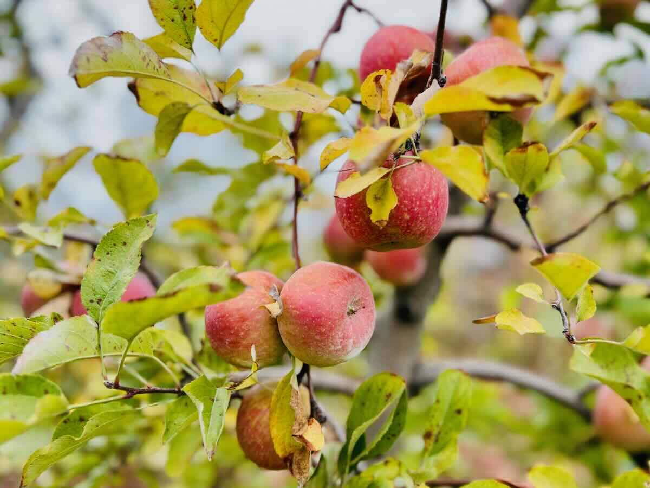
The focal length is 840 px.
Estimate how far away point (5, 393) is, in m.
0.48
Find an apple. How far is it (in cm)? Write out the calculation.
Position in the image: (246, 323)
Opposite edges: (239, 366), (256, 270)
Size in the image = sqrt((256 - 239)**2 + (366 - 270)**2) = 97 px
Physical size ~ 6.8 cm
Depth = focal length * physical size / size in the image = 840 * 6.8 / 97 = 58.9 cm
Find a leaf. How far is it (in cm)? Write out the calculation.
Position in the image: (169, 302)
Opposite edges: (103, 327), (235, 279)
Size in the image = sqrt((235 - 103)**2 + (327 - 279)**2) = 140 px
Physical size ~ 8.0 cm
Depth = focal length * physical size / size in the image = 840 * 8.0 / 140 = 48.0 cm
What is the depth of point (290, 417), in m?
0.55
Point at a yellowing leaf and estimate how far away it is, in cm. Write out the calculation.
Position in the image: (292, 97)
Opposite edges: (237, 92), (350, 101)
Size in the image = sqrt((350 - 237)**2 + (101 - 92)**2) = 113 px
Physical size ~ 7.6 cm
Depth = focal length * physical size / size in the image = 840 * 7.6 / 113 = 56.5 cm
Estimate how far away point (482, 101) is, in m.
0.46
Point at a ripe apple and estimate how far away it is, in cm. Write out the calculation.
Position in the image: (407, 211)
Opposite edges: (343, 225), (448, 192)
Size in the image = sqrt((448 - 343)**2 + (225 - 192)**2) = 110 px
Physical size ~ 7.2 cm
Depth = focal length * physical size / size in the image = 840 * 7.2 / 110 = 55.0 cm
